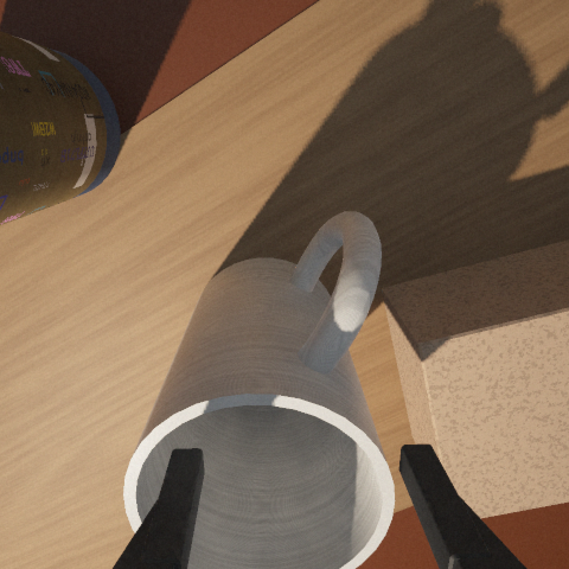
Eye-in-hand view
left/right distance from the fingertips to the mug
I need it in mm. Laterally, the mug lies away from the gripper tips by 7 millimetres left.
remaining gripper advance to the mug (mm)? Projected onto the approach axis, the distance from the fingertips to the mug comes to 46 millimetres.
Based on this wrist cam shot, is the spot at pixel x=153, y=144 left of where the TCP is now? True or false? True.
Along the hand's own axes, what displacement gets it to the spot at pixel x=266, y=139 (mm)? Your fingertips get to the spot at pixel x=266, y=139 if you move the hand 9 millimetres left, 76 millimetres up and 92 millimetres forward.
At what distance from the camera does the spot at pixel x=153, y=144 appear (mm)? Seen from the camera, the spot at pixel x=153, y=144 lies at a depth of 169 millimetres.
